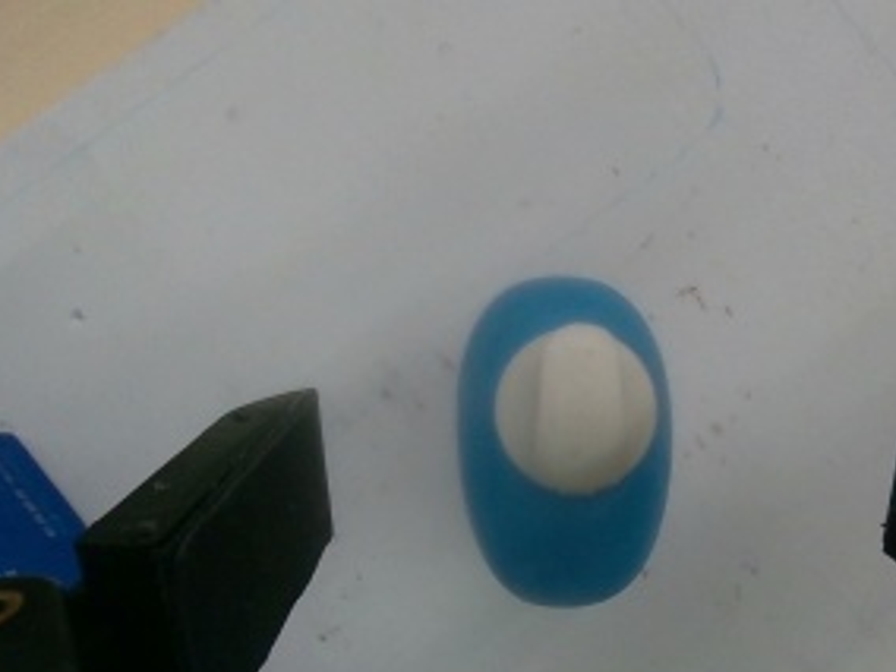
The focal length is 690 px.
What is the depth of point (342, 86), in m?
0.336
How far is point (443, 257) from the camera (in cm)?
33.0
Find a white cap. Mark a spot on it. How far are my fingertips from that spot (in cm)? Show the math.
Where the fingertips would meet: pixel (595, 424), depth ≈ 11.4 cm
White cap: pixel (575, 402), depth ≈ 12.9 cm
Ahead = object depth - fingertip depth = 12.9 - 11.4 = 1.5 cm
Right of the fingertips ≈ -0.2 cm
Down from the fingertips ≈ -0.3 cm
Total distance = √(ahead² + right² + down²) = √(1.5² + (-0.2)² + (-0.3)²) = 1.5 cm
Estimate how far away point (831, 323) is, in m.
0.336
